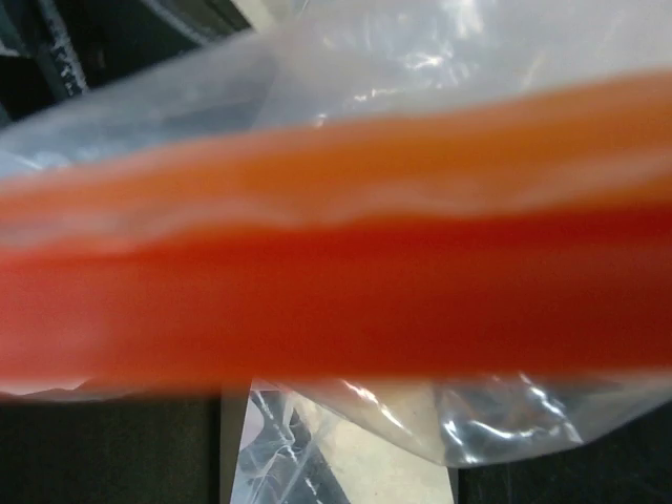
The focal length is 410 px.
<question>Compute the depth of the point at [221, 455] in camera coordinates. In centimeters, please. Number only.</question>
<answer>10.1</answer>
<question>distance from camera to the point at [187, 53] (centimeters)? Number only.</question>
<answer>12.8</answer>
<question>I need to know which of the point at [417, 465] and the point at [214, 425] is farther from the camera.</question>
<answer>point at [417, 465]</answer>
